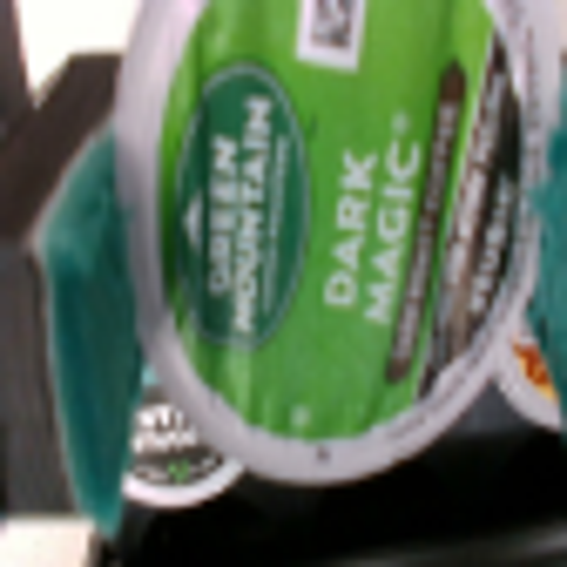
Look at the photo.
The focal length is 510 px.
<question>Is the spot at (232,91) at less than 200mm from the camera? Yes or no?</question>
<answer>yes</answer>
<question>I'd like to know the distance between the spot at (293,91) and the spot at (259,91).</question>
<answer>roughly 5mm</answer>
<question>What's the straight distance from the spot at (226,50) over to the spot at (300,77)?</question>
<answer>12mm</answer>
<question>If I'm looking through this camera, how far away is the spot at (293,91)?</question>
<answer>78mm.</answer>
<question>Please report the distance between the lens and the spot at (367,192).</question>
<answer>The depth is 87mm.</answer>
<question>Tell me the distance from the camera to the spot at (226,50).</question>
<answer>About 74mm.</answer>
